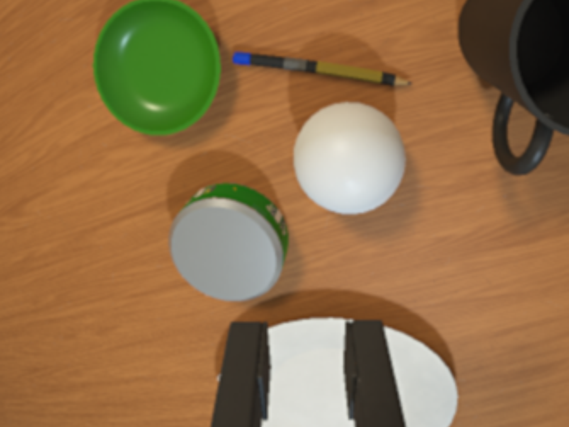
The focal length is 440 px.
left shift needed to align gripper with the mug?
no
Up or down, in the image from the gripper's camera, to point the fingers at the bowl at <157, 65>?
Up in the wrist-cam view.
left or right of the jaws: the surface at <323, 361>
I'd say right.
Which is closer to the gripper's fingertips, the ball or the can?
The ball is the nearer one.
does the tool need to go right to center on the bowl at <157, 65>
no
